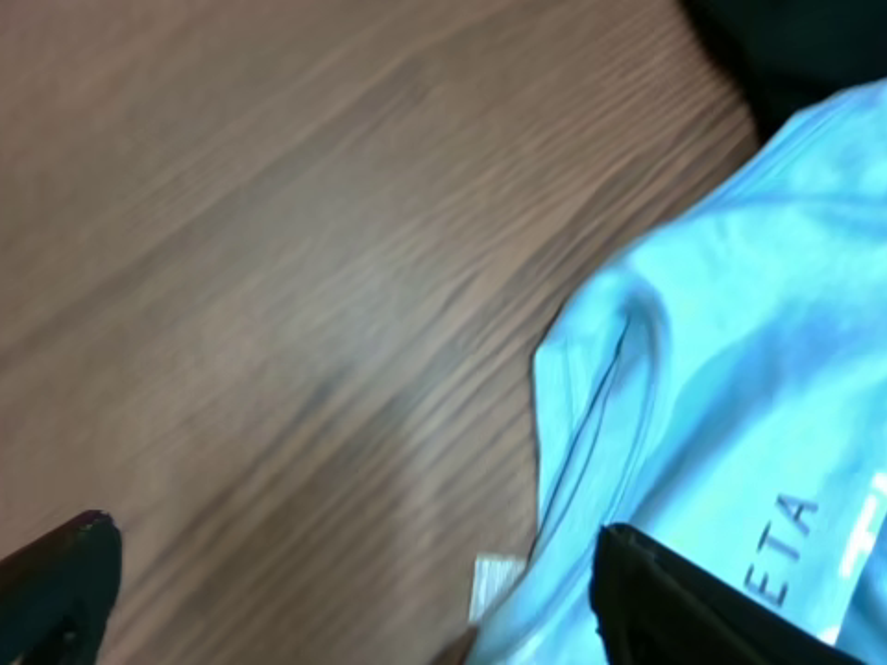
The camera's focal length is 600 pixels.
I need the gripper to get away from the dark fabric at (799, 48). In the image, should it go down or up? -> Down
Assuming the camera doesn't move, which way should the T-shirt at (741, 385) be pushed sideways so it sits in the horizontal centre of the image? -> Left
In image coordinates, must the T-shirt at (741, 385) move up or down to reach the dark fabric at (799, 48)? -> Up
